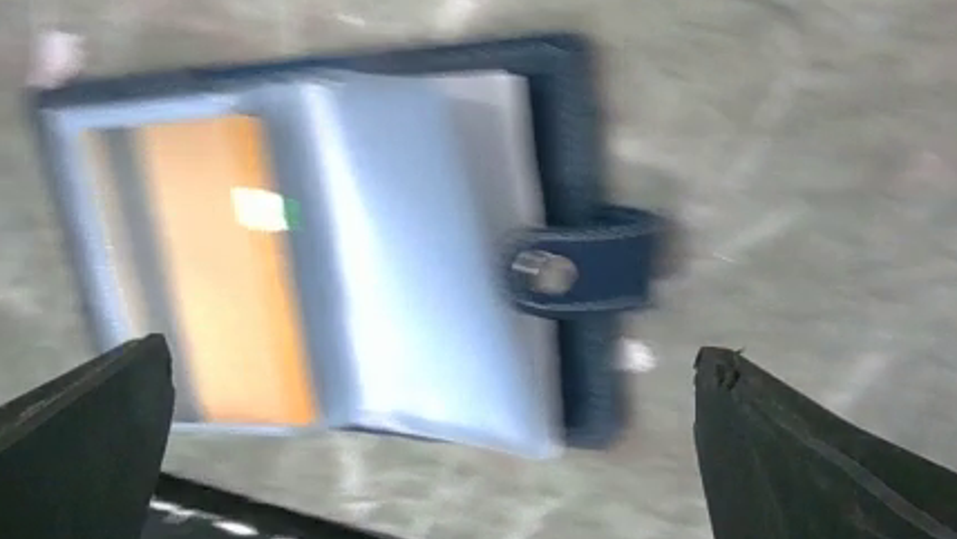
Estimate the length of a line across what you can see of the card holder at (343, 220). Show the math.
True size ~ 9.9 cm
Edges: (336, 57), (371, 429)
Size in the image = sqrt((371 - 336)**2 + (429 - 57)**2) = 374 px
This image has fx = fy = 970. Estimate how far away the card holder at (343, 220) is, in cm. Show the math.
Distance from the camera = focal length * true size / size in the image = 970 * 9.9 / 374 = 25.7 cm
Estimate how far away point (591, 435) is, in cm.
25.2
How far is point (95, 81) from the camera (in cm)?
26.8
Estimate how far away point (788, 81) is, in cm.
21.2
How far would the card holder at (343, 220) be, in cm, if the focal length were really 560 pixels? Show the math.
Distance from the camera = focal length * true size / size in the image = 560 * 9.9 / 374 = 14.8 cm
